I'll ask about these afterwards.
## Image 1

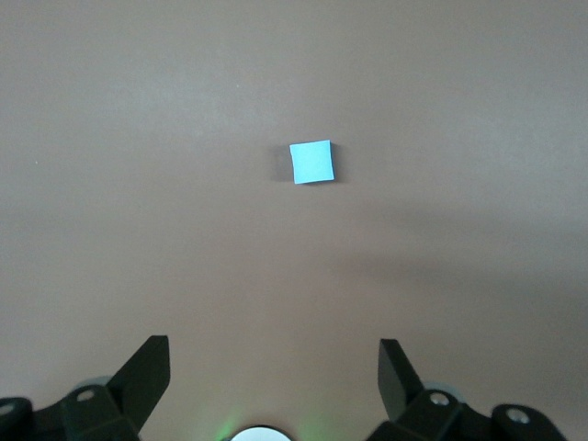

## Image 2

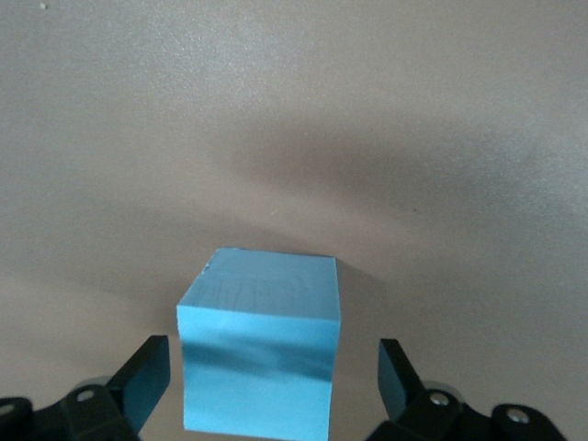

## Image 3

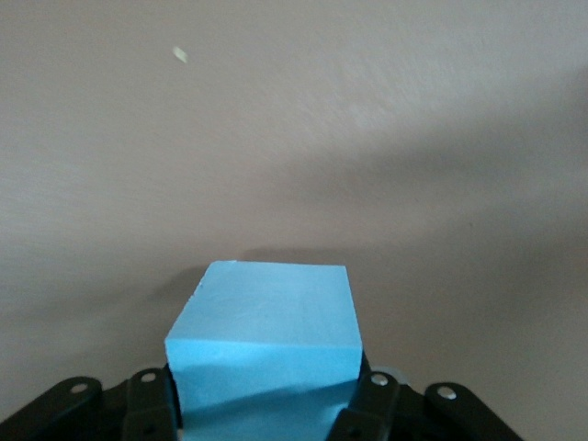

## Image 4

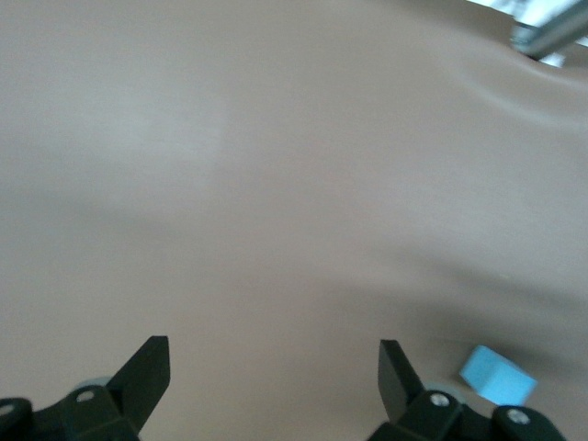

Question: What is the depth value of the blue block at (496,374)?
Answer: roughly 515 mm

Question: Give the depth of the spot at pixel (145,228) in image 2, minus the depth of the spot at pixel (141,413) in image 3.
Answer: 90 mm

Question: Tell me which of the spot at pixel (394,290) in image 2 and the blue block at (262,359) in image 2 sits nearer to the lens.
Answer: the blue block at (262,359) in image 2

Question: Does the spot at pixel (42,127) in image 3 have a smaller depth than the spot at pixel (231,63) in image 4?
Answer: yep

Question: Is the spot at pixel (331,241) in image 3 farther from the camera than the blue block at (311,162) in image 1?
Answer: nope

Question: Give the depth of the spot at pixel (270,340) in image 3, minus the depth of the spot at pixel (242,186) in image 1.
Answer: -508 mm

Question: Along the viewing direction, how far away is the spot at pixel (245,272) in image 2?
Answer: roughly 155 mm

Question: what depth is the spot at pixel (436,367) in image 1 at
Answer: roughly 657 mm

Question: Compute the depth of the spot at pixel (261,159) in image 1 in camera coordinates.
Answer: roughly 605 mm

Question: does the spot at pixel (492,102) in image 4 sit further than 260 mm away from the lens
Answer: yep

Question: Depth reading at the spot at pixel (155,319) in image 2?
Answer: roughly 195 mm

